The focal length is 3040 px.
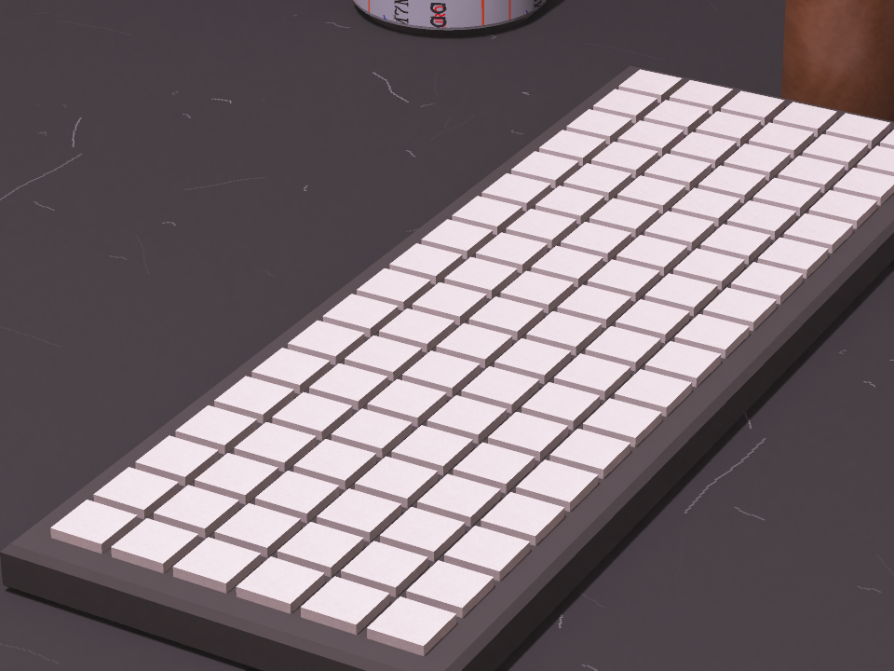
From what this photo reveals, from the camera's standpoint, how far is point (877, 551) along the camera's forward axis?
80.2cm

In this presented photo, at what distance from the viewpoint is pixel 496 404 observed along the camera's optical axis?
84.1cm

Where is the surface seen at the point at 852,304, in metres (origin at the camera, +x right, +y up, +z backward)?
(0.123, 0.009, -0.925)

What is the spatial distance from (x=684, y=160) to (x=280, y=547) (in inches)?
10.04

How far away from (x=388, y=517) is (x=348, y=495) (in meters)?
0.01

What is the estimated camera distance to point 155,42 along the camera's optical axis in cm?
111.0

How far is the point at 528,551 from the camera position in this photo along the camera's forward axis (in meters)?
0.78

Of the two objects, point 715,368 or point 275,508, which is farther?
point 715,368

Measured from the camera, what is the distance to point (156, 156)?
3.357ft

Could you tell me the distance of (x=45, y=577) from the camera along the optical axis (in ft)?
2.55

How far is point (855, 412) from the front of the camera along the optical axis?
867 mm

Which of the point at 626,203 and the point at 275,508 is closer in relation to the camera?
the point at 275,508

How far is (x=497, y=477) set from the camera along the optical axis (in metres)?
0.80

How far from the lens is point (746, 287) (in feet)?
2.95

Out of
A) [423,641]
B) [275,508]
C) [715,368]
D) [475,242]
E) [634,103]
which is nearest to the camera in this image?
[423,641]

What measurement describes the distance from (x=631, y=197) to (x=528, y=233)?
0.04 m

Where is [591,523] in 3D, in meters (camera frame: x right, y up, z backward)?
(0.038, -0.049, -0.789)

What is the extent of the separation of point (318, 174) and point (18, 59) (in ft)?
0.49

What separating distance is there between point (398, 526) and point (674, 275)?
161mm

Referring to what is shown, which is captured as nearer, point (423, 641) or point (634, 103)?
point (423, 641)

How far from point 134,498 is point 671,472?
14.6 centimetres

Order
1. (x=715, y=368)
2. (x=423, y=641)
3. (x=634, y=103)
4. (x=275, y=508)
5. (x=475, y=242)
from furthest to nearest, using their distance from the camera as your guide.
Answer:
1. (x=634, y=103)
2. (x=475, y=242)
3. (x=715, y=368)
4. (x=275, y=508)
5. (x=423, y=641)

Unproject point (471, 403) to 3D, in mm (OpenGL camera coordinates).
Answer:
(7, -19, -838)
